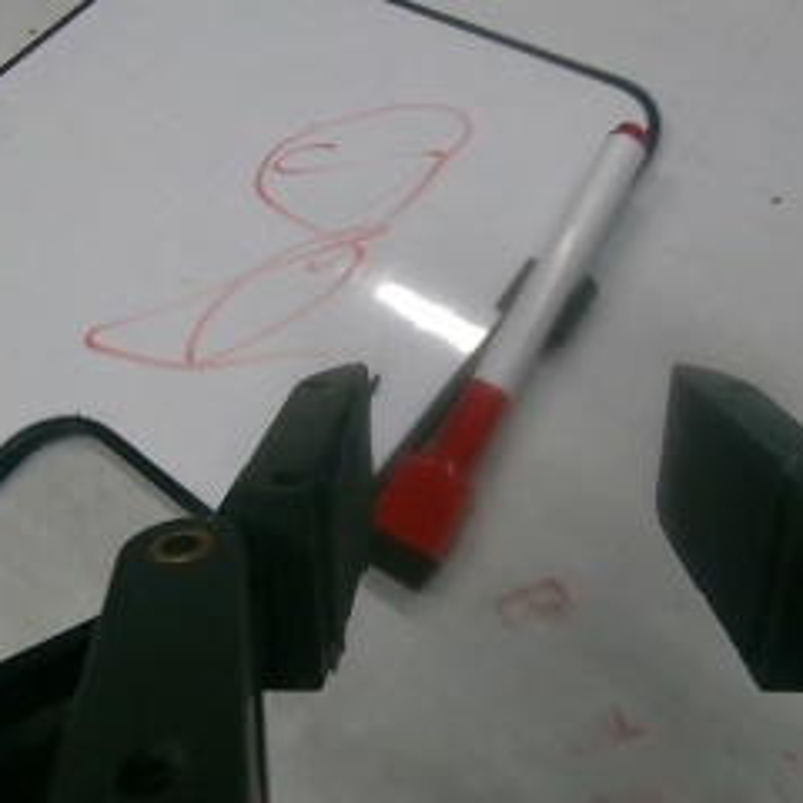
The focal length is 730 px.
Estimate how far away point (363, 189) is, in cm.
19.8
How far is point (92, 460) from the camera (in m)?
0.174
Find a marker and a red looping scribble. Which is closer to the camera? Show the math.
Marker: at (423, 496), depth ~ 15.0 cm
Red looping scribble: at (349, 172), depth ~ 20.1 cm
Compare the depths: 15.0 < 20.1
Answer: marker
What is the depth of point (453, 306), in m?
0.177
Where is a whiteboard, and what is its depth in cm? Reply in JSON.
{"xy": [239, 199], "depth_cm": 20.2}
